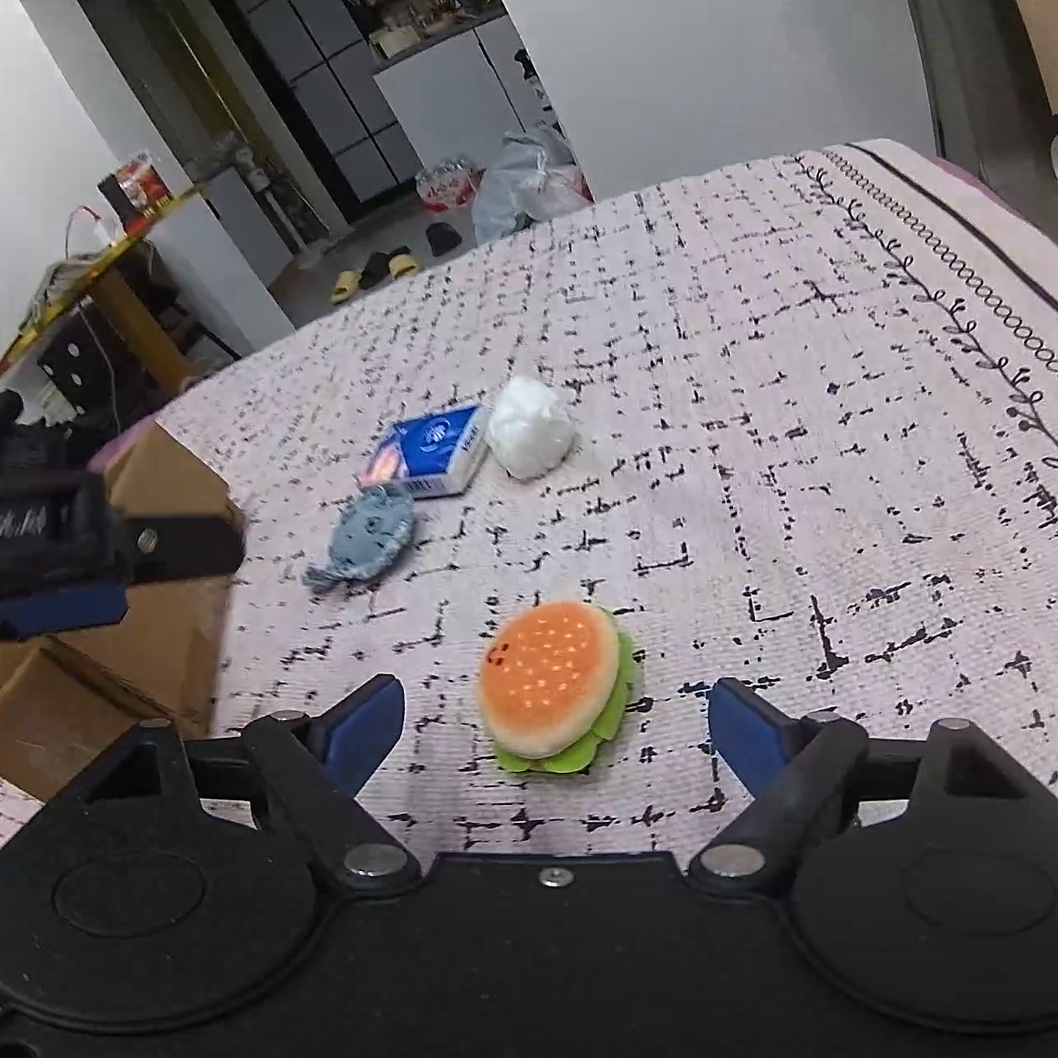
**Question:** A puck slides from the bed cover at (880, 469) horizontally toward the left border of the image. Will it go over the image's central vertical line?
**Answer:** Yes

**Question:** Facing the lens head-on, would the bed cover at (880, 469) be off to your right or left?
**Answer:** Left

